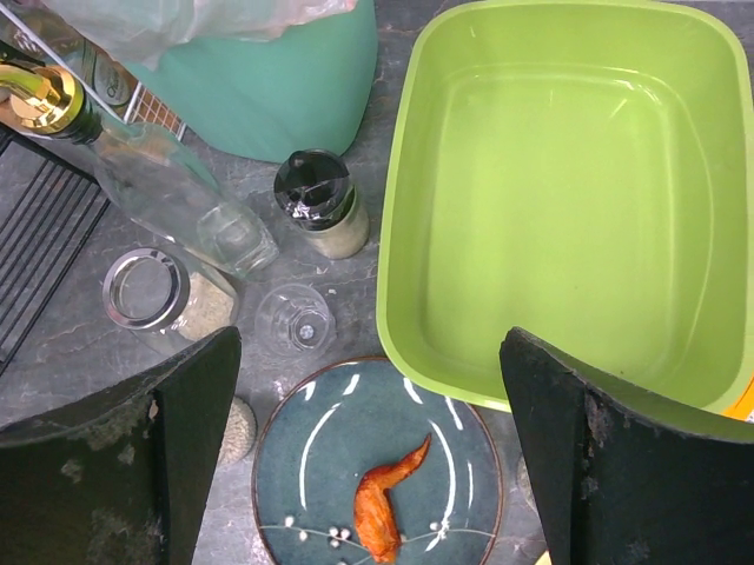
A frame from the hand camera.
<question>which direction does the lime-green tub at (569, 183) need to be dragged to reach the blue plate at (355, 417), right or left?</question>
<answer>Left.</answer>
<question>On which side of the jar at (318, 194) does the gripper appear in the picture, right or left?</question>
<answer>Right.</answer>
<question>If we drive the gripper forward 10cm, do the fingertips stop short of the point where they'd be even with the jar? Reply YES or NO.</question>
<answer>YES.</answer>
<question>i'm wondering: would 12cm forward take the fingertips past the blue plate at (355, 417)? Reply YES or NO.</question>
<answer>YES.</answer>
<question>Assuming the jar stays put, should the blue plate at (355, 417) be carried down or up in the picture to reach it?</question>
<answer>Up.</answer>
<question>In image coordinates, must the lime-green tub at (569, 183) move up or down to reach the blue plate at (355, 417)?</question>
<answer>Down.</answer>
